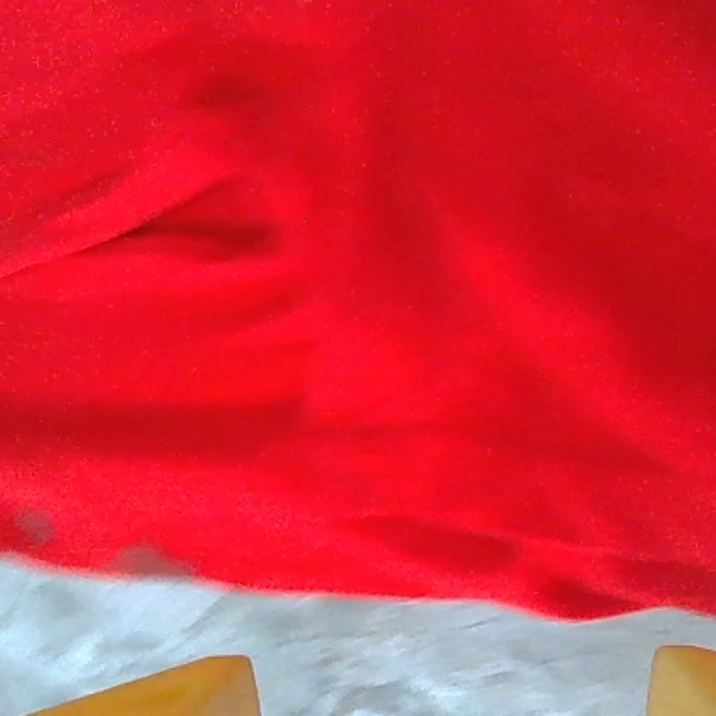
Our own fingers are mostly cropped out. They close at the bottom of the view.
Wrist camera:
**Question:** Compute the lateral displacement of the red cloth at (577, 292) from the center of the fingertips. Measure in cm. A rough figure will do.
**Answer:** 3 centimeters right.

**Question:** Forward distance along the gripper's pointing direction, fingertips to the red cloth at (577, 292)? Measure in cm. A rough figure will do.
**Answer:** 9 centimeters.

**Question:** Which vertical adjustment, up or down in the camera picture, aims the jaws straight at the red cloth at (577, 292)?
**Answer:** Up.

